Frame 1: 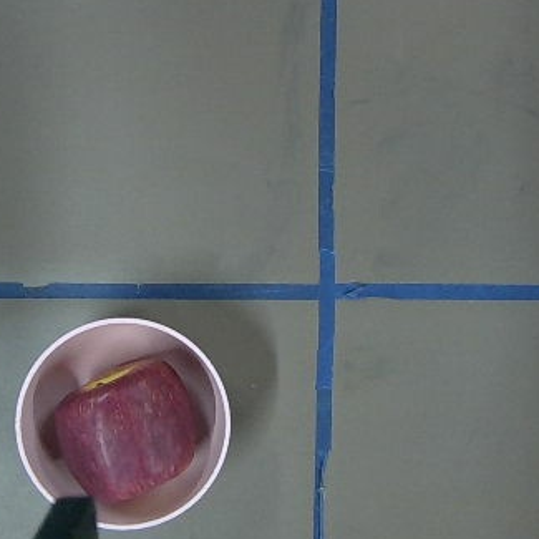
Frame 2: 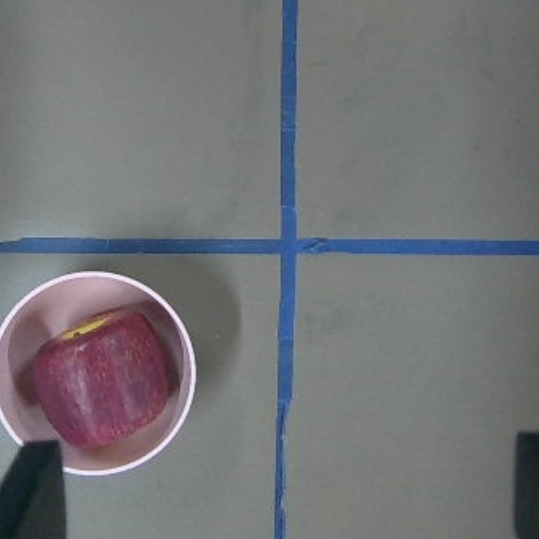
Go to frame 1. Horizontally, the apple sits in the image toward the left.
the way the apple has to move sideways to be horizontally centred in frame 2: right.
